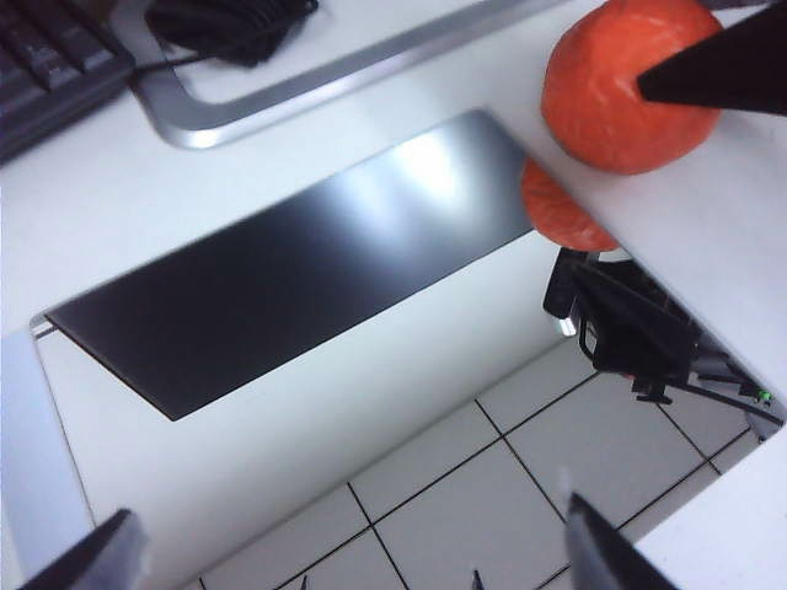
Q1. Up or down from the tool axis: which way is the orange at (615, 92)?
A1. Shift up.

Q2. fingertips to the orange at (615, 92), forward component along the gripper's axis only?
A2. Something like 16.3 cm.

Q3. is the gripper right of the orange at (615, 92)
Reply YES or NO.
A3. NO

